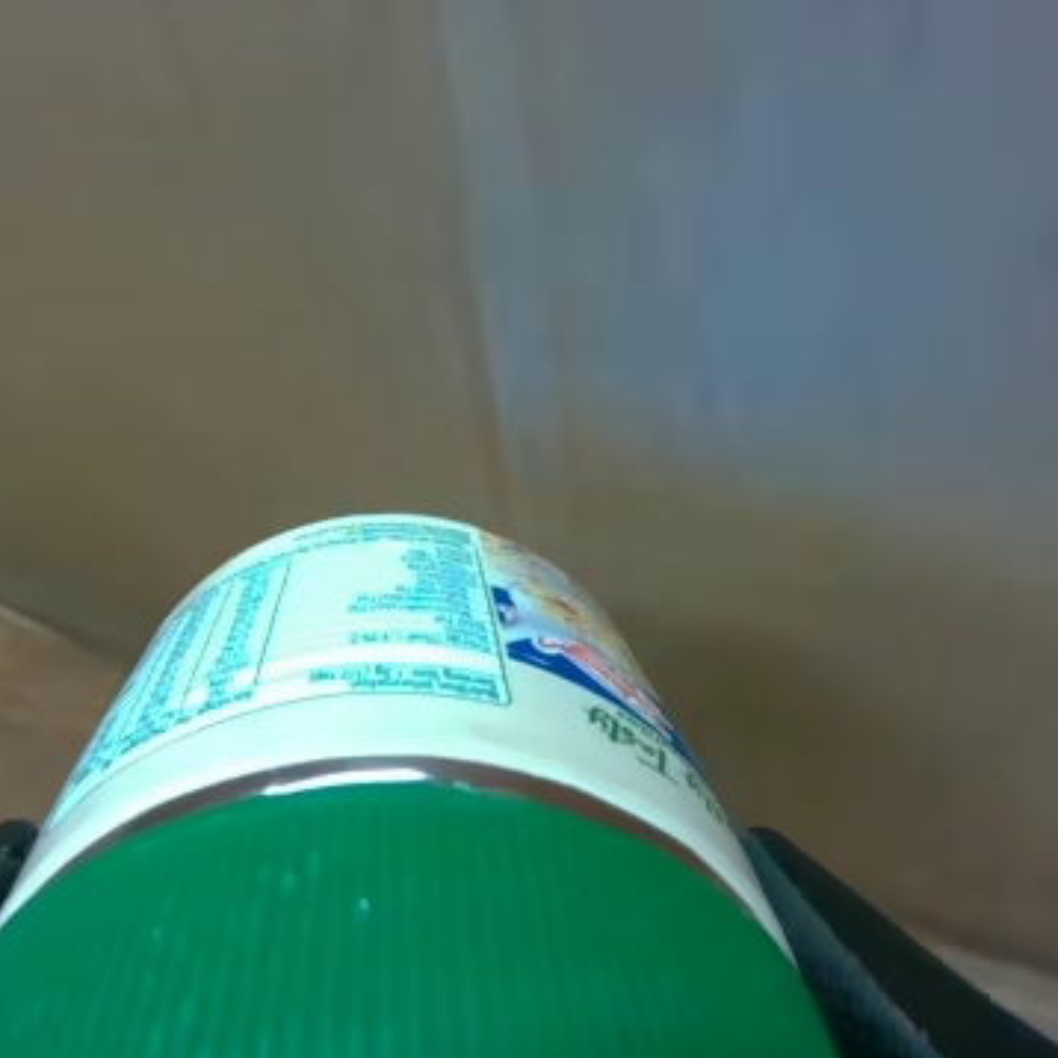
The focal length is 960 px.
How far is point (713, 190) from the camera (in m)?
0.158
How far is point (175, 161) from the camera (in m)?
0.222
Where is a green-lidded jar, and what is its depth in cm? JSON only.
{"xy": [385, 858], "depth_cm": 6.0}
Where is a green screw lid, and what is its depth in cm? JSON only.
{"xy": [373, 920], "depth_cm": 5.7}
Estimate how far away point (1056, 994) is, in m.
0.208
